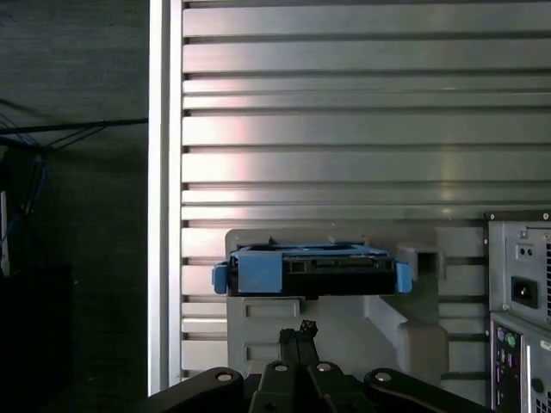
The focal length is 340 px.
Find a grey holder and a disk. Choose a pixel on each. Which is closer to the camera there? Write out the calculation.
Grey holder: at (257, 331), depth: about 34.8 cm
Disk: at (311, 268), depth: about 20.4 cm
Comparison: 20.4 < 34.8
Answer: disk
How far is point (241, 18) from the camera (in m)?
0.364
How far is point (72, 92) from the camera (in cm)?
122.9
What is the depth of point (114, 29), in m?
1.228
